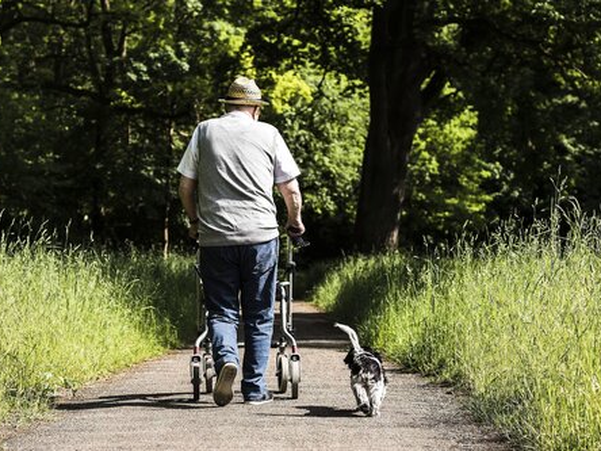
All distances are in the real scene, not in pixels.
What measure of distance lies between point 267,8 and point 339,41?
6.88ft

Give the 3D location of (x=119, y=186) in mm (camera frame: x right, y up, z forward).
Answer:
(-4827, 1049, 71337)

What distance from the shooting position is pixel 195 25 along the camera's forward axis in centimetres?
6261

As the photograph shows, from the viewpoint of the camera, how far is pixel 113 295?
28.0m

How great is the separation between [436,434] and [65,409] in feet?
11.0

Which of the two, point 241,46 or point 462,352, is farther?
point 241,46

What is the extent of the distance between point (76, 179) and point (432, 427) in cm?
5625

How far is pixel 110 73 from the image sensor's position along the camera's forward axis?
6596 cm

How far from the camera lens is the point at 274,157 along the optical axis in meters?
18.5

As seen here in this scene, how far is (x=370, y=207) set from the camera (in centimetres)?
6192

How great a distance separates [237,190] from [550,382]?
13.3 ft

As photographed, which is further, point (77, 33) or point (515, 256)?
point (77, 33)

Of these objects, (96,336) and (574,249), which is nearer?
(574,249)

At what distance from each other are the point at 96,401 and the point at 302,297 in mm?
58478

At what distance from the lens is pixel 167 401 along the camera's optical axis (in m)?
18.9

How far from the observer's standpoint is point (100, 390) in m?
20.7

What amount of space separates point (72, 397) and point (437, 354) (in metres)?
4.77

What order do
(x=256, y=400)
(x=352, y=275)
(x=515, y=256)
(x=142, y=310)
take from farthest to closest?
(x=352, y=275), (x=142, y=310), (x=515, y=256), (x=256, y=400)

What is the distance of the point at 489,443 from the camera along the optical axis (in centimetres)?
1515

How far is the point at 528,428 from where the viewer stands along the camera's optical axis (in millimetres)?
14495

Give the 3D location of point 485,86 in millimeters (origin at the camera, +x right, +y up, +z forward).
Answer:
(3918, 2956, 56691)

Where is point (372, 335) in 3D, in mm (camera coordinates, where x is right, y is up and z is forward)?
(824, -1248, 30414)

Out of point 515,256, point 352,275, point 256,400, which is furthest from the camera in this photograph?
point 352,275
